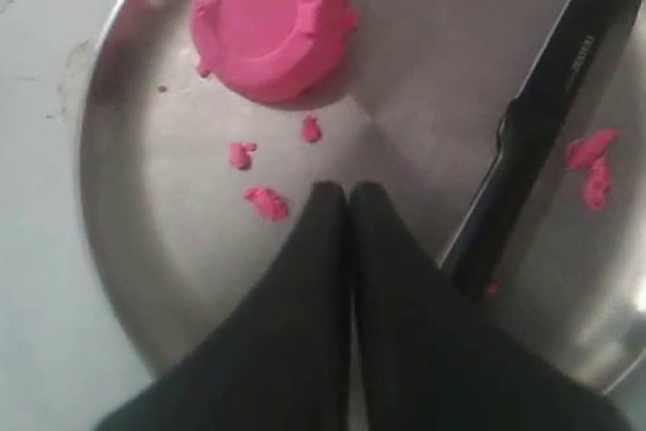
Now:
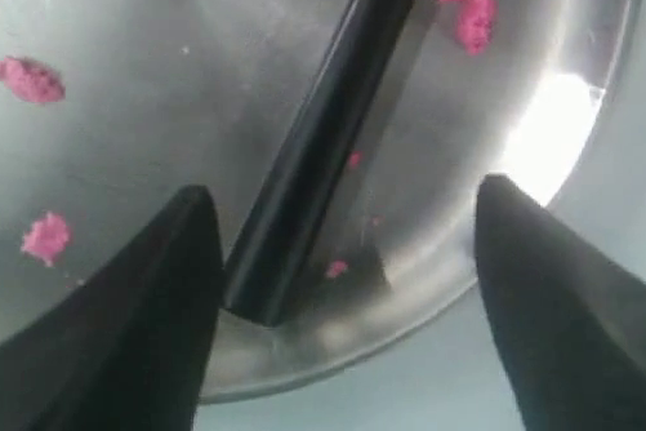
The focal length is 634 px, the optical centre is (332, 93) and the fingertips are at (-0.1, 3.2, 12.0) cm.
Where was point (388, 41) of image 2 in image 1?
[524, 190]
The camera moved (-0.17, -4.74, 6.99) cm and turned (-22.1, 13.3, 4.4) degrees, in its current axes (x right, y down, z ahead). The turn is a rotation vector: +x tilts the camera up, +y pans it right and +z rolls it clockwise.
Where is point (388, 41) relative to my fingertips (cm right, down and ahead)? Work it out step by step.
Same point in image 1: (524, 190)
Lens distortion: small
Without the rotation = (524, 190) rotated by (22.1, -13.3, -4.4) degrees = (369, -67)
Disparity in y = -67 − 41 = -108 px
Pixels from centre = -67 − 93 = -160 px
Depth = (focal length × move down − pixels from centre × move ahead) / disparity = (634 × (-4.74) − (-160) × 6.99) / (-108) = (-3005.16 − (-1118.4)) / (-108) = -1886.76 / (-108) = 17.5 cm
Right of the camera = (x − centre x) × depth / focal length = (388 − 332) × 17.5 / 634 = 1.5 cm
Down from the camera = (y − centre y) × depth / focal length = (41 − 93) × 17.5 / 634 = -1.4 cm
From the fingertips = (right, down, depth) − fingertips = (1.5, -1.4, 17.5) − (-0.1, 3.2, 12.0) = (1.6, -4.6, 5.5) cm
If I closed now, would that point be between the fingertips? no
